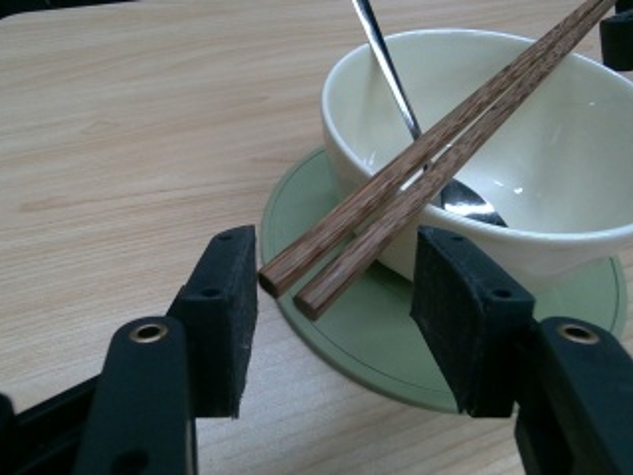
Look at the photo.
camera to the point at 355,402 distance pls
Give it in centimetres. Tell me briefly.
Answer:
The range from the camera to the point at 355,402 is 15.3 centimetres.
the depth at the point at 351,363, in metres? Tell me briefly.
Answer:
The estimated depth of the point at 351,363 from the camera is 0.158 metres.
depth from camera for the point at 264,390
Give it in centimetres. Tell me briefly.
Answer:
The distance from the camera to the point at 264,390 is 15.4 centimetres.
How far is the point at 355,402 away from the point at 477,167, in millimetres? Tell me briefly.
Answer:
The estimated distance from the point at 477,167 to the point at 355,402 is 127 millimetres.
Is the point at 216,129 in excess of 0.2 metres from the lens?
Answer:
yep
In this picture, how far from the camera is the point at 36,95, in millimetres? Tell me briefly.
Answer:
The camera is separated from the point at 36,95 by 262 millimetres.
